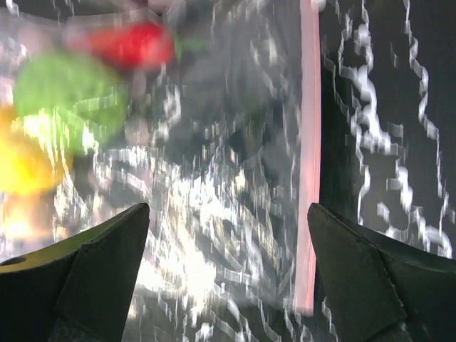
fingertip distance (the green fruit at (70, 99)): 128 mm.
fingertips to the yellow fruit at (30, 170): 168 mm.
